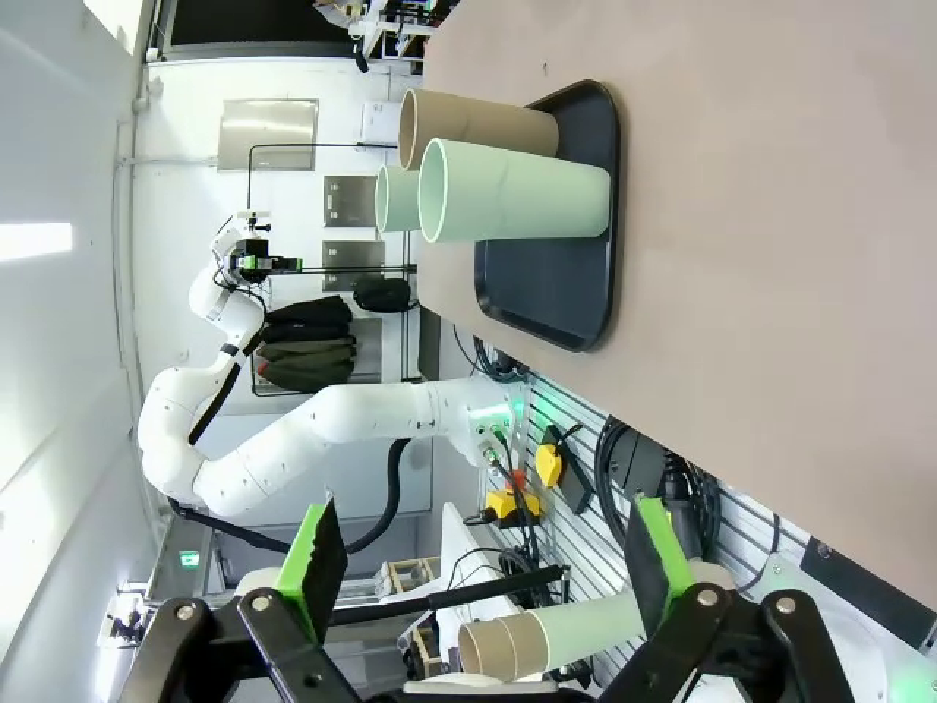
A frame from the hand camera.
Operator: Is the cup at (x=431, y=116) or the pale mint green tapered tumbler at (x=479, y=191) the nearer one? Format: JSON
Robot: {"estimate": "pale mint green tapered tumbler"}
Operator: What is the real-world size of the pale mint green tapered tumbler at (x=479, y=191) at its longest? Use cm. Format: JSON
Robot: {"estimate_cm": 16.8}
